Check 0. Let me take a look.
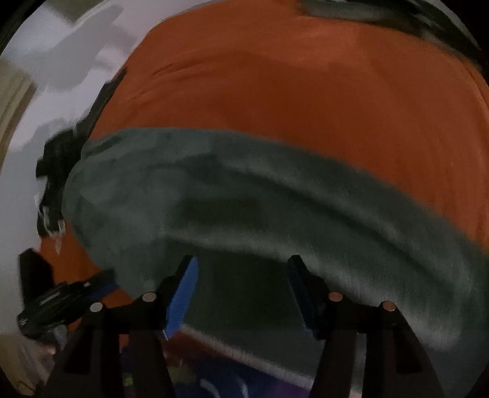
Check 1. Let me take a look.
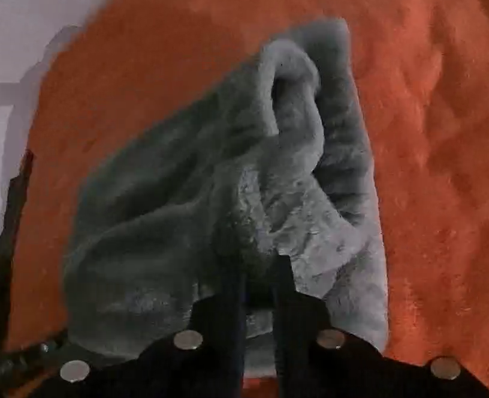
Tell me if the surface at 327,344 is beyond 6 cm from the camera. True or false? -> True
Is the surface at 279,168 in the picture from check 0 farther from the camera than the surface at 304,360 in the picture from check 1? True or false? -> True
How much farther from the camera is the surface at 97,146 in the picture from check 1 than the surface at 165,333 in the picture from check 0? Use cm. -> 56.8
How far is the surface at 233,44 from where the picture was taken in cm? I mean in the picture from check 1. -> 43.5
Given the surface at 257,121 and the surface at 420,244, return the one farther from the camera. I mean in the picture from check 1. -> surface at 420,244
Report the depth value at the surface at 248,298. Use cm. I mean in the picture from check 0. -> 15.6
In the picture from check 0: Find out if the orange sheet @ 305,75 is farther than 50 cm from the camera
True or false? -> False
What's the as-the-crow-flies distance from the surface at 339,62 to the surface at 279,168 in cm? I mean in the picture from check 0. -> 25.5
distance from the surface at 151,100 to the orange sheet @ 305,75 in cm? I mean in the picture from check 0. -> 35.4
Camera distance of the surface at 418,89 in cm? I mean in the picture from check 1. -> 25.0
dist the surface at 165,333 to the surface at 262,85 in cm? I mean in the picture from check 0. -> 32.8
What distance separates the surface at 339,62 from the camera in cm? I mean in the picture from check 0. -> 24.2
